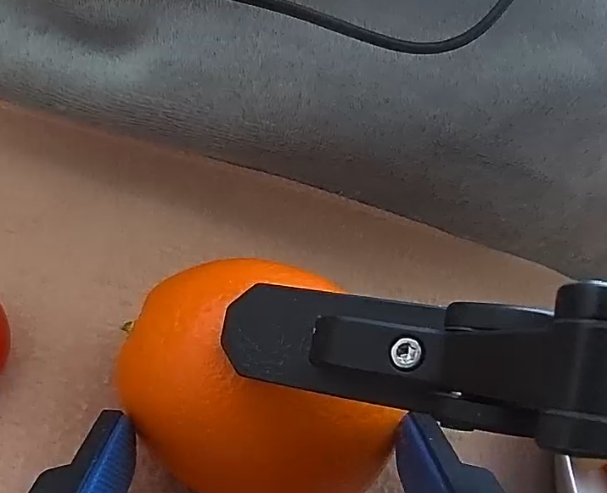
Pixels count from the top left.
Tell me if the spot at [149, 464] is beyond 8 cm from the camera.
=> yes
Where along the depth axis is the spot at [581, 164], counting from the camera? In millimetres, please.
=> 222 mm
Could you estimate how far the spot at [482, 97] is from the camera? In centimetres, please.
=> 18.6 cm
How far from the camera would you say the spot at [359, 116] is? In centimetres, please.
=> 18.5 cm
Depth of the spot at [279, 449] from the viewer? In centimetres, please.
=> 10.4 cm
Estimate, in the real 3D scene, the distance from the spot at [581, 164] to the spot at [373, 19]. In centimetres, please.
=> 12.6 cm
